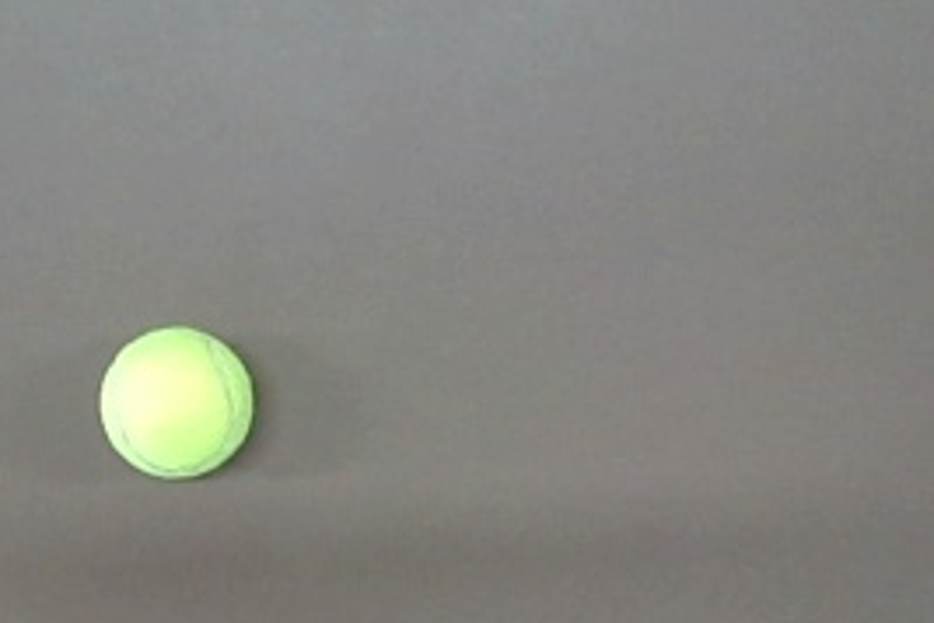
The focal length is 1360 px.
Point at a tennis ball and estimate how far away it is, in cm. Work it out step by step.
Pixel: (176, 390)
Edges: (103, 402), (253, 402)
Size in the image = 253 - 103 = 150 px
Actual size ≈ 6.5 cm
Distance from the camera = focal length × actual size / size in the image = 1360 × 6.5 / 150 = 58.9 cm
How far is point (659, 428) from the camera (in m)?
0.63
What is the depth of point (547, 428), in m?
0.63
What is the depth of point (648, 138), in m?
0.60
